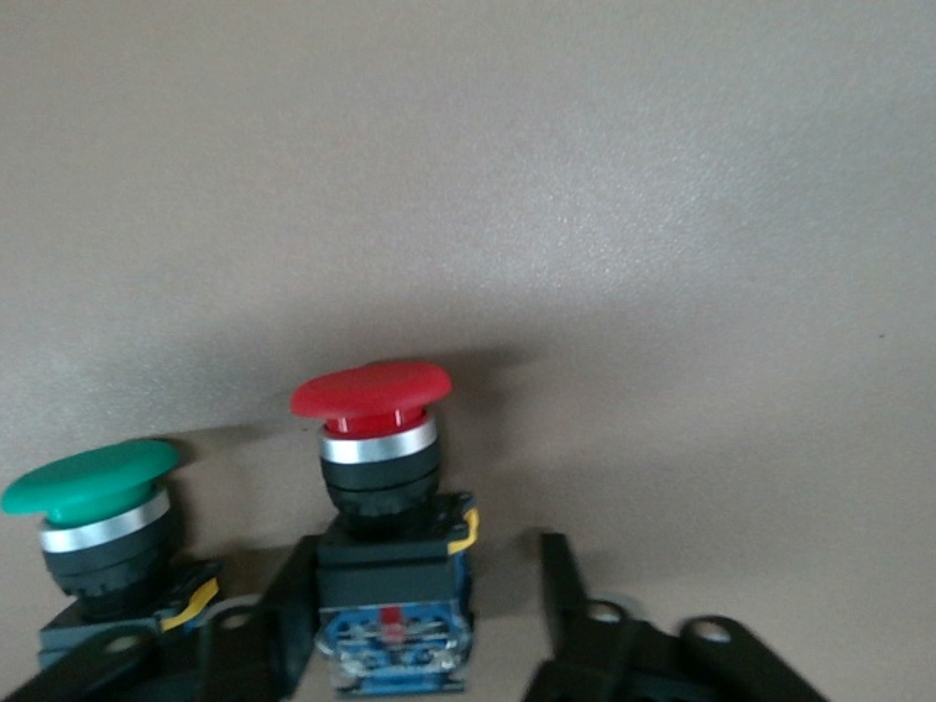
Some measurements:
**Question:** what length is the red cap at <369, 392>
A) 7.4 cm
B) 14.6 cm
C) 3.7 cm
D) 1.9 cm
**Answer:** C) 3.7 cm

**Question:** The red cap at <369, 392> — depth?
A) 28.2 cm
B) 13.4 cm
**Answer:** B) 13.4 cm

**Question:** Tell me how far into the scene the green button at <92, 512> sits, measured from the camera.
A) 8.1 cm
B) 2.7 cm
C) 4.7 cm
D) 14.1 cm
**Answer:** D) 14.1 cm

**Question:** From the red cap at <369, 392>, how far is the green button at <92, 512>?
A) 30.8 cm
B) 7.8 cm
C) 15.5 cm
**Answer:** B) 7.8 cm

